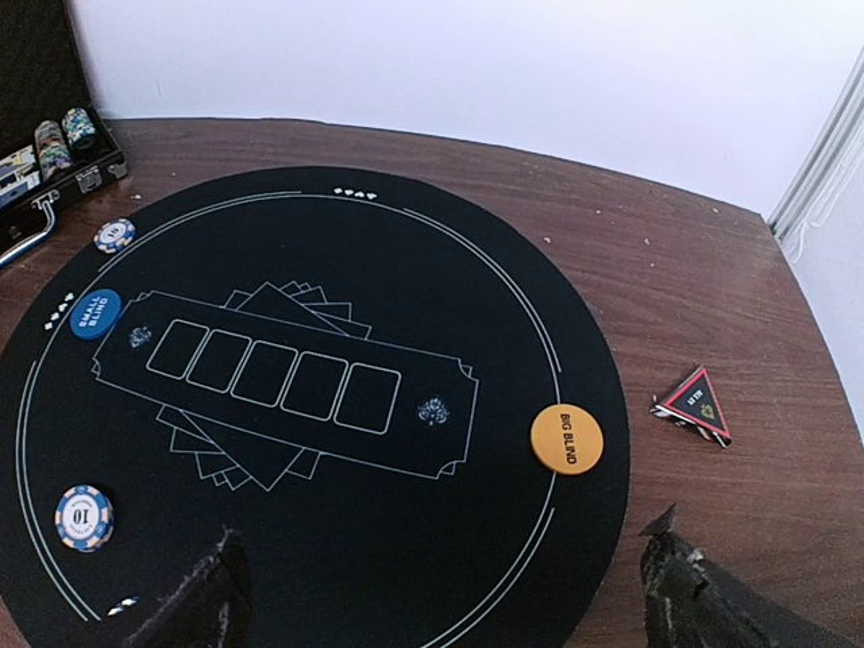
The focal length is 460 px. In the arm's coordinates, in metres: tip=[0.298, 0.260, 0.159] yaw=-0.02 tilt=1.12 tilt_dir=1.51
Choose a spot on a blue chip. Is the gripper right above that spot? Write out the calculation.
Blue chip: at (95, 316)
Where the gripper would land: (420, 610)
Gap right in the image ≈ -0.259 m
Gap up in the image ≈ 0.171 m
Image right, in the arm's axes = (cos(yaw), sin(yaw)) = (cos(-0.02), sin(-0.02)) = (1.000, -0.020)
Image up, in the arm's axes = (-sin(yaw), cos(yaw)) = (0.020, 1.000)
Move = gap right * image right + gap up * image up = -0.259 * (1.000, -0.020) + 0.171 * (0.020, 1.000) = (-0.256, 0.176) m
New position = tip + move = (0.298, 0.260) + (-0.256, 0.176) = (0.042, 0.436) m
Distance to move = sqrt((-0.256)^2 + 0.176^2) = 0.311 m
Lined up (within 0.02 m)? 0.311 >= 0.02, so no
